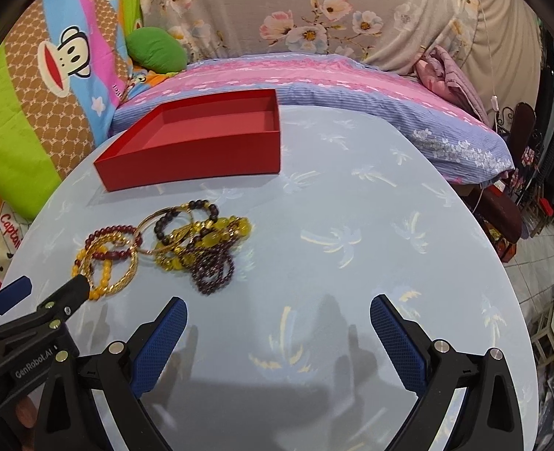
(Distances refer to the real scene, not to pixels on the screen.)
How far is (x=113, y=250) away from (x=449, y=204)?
374 mm

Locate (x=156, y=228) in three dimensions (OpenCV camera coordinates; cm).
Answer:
(-10.7, 0.1, 18.2)

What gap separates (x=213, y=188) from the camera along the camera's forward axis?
23.5cm

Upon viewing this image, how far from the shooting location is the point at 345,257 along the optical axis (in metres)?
0.171

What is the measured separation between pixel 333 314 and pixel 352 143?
25.6 centimetres

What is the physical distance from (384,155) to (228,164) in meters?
0.213

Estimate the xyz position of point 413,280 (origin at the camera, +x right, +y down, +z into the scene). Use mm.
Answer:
(108, 42, 153)

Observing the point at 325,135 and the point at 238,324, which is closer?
the point at 238,324

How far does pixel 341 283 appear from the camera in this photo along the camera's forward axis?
15.6 centimetres

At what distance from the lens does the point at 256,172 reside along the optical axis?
246 mm

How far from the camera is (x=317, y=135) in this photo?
0.325 meters

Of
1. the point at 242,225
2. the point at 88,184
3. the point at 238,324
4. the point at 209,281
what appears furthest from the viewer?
the point at 88,184

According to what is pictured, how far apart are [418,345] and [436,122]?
61.0 cm

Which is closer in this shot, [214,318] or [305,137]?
[214,318]

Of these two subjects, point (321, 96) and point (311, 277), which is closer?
point (311, 277)

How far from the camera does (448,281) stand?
0.487 feet

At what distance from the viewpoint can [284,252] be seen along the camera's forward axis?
177 mm

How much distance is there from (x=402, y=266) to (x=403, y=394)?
0.101m

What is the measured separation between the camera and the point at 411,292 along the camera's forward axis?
146 mm

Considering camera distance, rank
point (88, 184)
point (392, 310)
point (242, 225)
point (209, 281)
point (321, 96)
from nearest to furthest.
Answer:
point (392, 310)
point (209, 281)
point (242, 225)
point (88, 184)
point (321, 96)

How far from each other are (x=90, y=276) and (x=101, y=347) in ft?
0.235

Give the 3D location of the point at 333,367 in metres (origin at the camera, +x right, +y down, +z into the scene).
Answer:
(0.034, 0.085, 0.115)

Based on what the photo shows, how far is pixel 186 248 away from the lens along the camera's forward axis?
172mm
